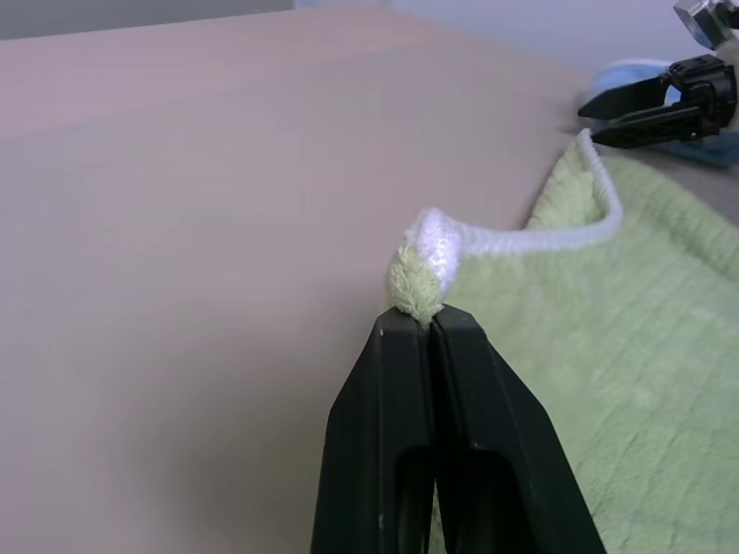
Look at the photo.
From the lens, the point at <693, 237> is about 28.4 centimetres away.
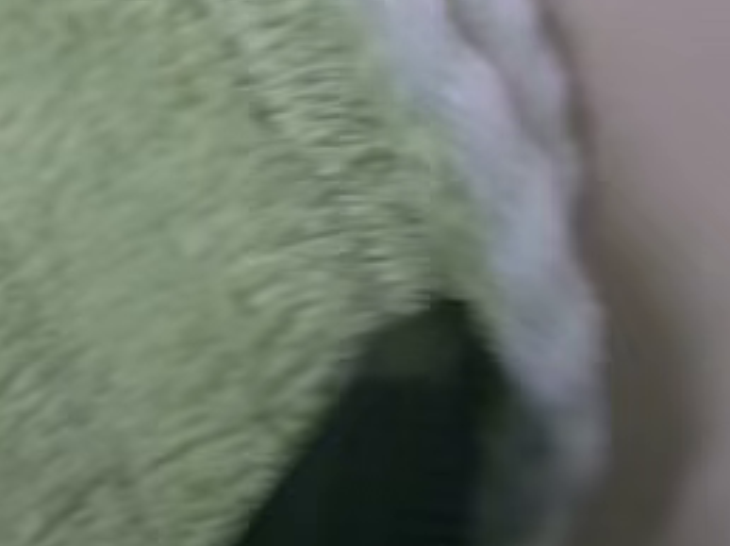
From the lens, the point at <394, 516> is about 7.0 centimetres away.
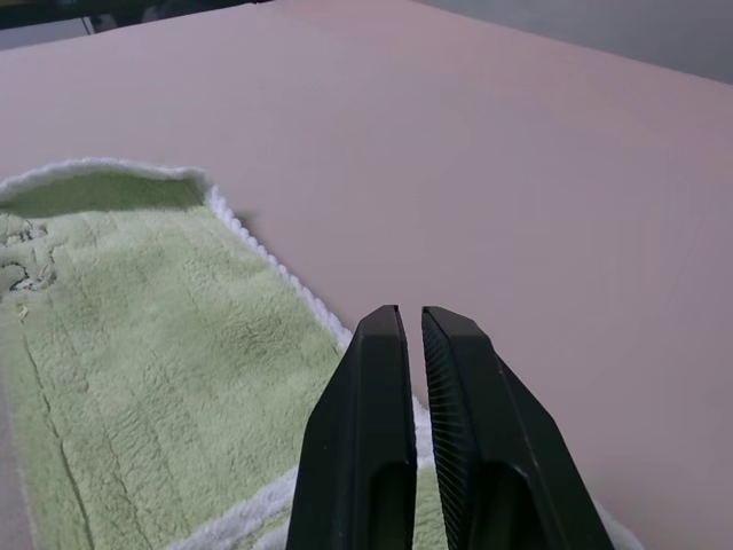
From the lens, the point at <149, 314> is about 19.0 centimetres away.
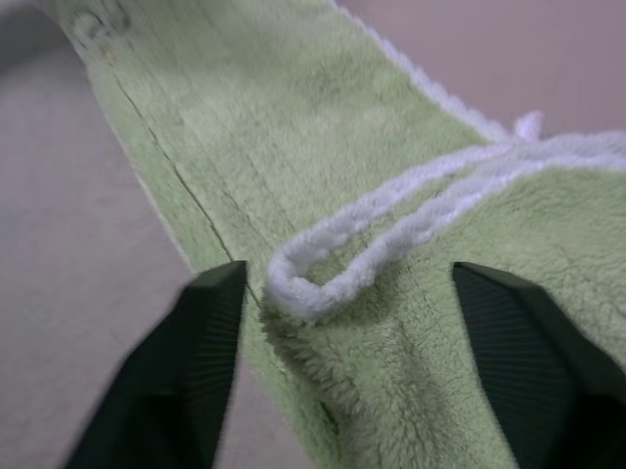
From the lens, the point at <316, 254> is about 12.0 centimetres away.
